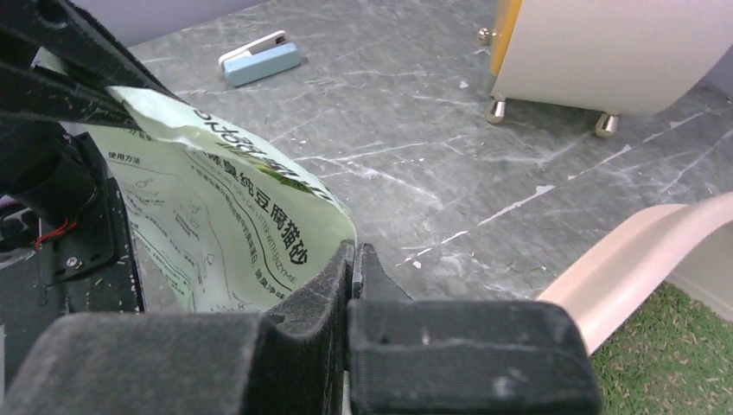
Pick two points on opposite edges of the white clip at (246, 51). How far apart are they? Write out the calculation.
Real size ~ 10.2 cm
Edge pixels: (218, 63), (286, 34)
Apparent size = sqrt((286 - 218)**2 + (63 - 34)**2) = 74 px
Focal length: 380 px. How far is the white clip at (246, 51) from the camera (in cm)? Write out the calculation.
Distance = focal length * real size / apparent size = 380 * 10.2 / 74 = 52.4 cm
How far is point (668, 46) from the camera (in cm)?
29.9
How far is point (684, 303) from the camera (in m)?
0.330
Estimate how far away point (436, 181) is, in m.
0.417
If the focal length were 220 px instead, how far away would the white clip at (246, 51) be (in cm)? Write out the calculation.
Distance = focal length * real size / apparent size = 220 * 10.2 / 74 = 30.3 cm
